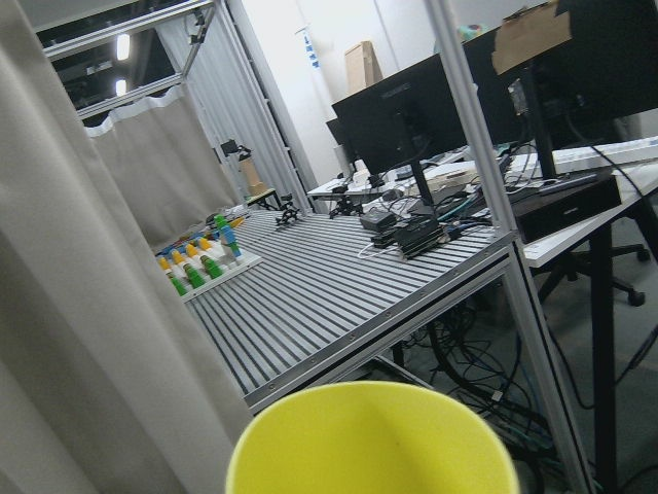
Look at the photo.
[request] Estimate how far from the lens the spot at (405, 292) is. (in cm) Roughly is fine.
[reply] 96 cm, roughly.
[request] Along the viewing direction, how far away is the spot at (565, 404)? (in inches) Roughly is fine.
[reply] Approximately 44 in.
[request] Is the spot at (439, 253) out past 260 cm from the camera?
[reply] nope
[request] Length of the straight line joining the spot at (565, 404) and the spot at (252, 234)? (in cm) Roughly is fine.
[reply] My estimate is 155 cm.
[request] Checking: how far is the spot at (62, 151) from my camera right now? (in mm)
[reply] That's 663 mm.
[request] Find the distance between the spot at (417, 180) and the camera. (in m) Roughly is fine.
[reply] That's 1.79 m.
